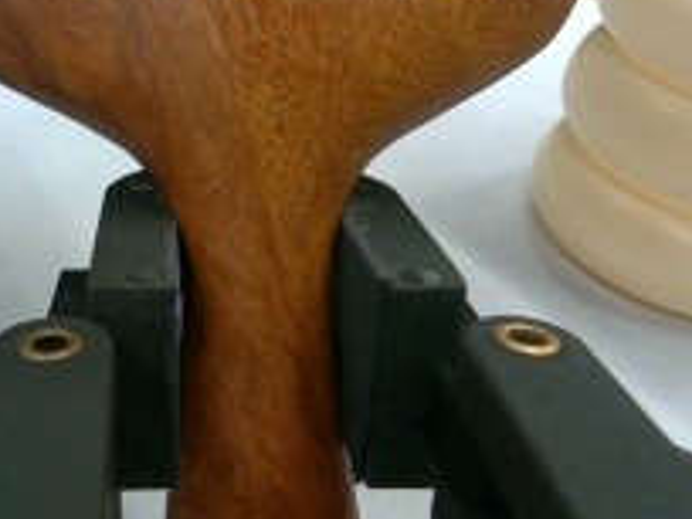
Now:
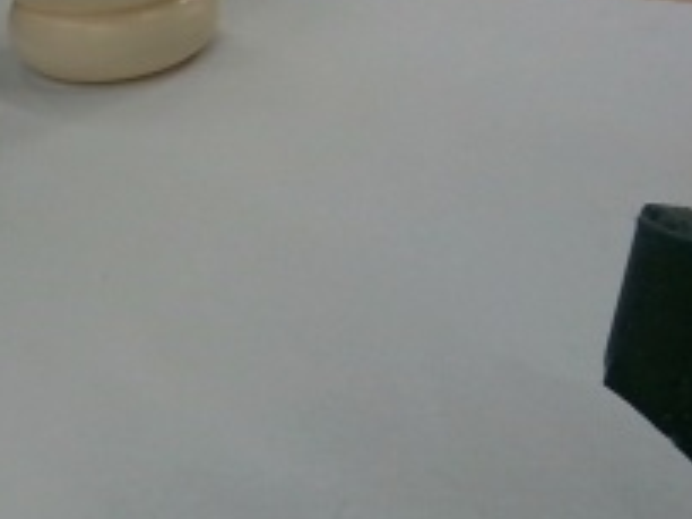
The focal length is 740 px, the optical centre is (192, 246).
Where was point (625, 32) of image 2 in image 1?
out of view
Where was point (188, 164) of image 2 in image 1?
out of view
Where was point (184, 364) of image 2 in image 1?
out of view
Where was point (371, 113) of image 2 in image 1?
out of view
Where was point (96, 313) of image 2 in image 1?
out of view
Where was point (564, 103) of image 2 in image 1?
out of view
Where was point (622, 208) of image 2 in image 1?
out of view
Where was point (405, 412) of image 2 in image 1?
out of view
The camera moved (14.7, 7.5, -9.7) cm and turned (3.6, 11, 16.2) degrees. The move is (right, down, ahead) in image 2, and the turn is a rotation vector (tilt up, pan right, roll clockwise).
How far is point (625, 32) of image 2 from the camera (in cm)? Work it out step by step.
Same point in image 1: out of view, so can't triangulate
Depth ≈ 32.9 cm
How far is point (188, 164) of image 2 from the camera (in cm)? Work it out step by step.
Same point in image 1: out of view, so can't triangulate
Depth ≈ 27.4 cm
